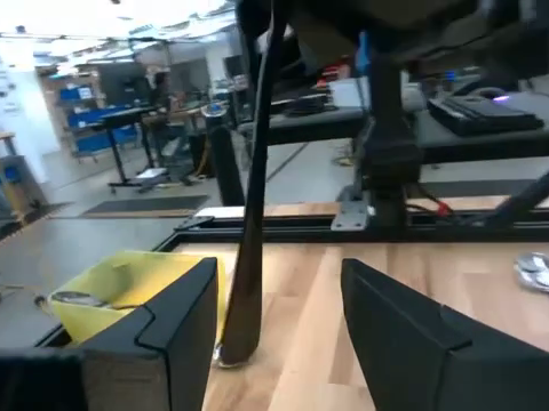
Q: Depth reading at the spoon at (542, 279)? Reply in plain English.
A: About 388 mm.
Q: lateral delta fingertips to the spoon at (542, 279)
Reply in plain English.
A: I'd say 302 mm right.
